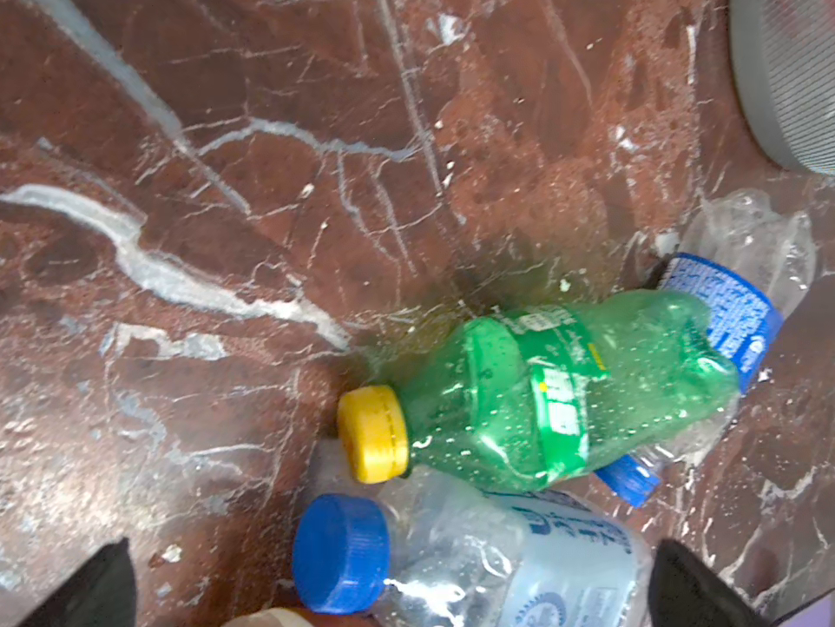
**What is the camera-frame offset (left/right, up/down, forward/back) of the green bottle located at (559, 386) relative to the blue-capped bottle located at (501, 581)? [mm] Count left and up and forward as positive.**
-21, +61, +4

**left or right: which way does the yellow cap located at (368, 411) go to reach the green bottle located at (559, 386)?**
right

**On screen, must the yellow cap located at (368, 411) move down or up to reach the blue-capped bottle located at (501, 581)?**
down

